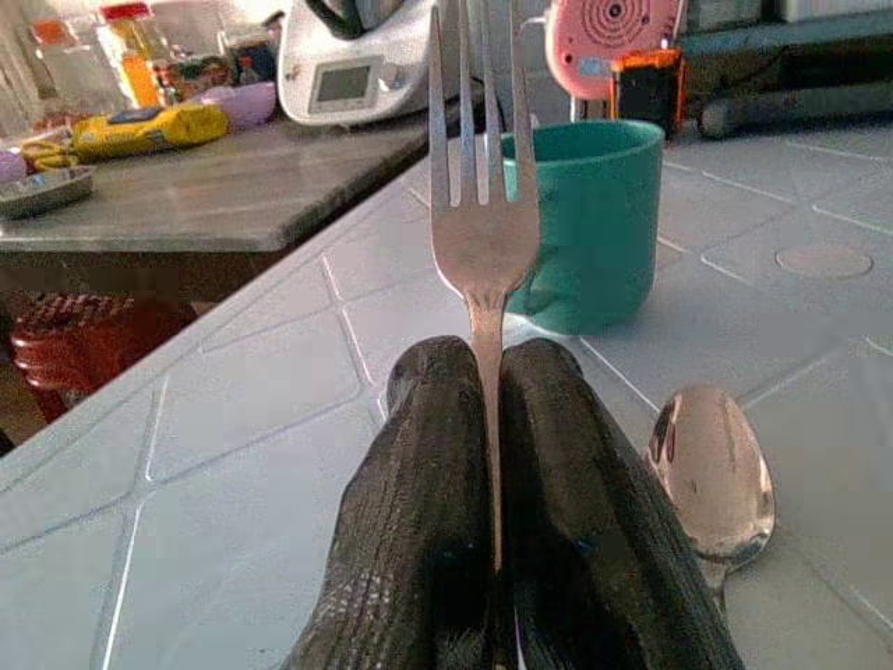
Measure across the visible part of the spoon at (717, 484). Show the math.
Physical span ≈ 5.8 cm
Edge pixels: (674, 395), (754, 558)
Span in pixels = √((754 − 674)² + (558 − 395)²) = 182 px
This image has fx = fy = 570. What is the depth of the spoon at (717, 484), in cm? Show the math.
Distance from the camera = focal length × physical span ÷ span in pixels = 570 × 5.8 ÷ 182 = 18.2 cm
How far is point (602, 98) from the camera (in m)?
0.595
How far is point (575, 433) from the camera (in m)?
0.069
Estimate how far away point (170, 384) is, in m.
0.299
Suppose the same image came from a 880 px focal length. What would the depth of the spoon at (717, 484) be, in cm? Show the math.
Distance from the camera = focal length × physical span ÷ span in pixels = 880 × 5.8 ÷ 182 = 28.0 cm
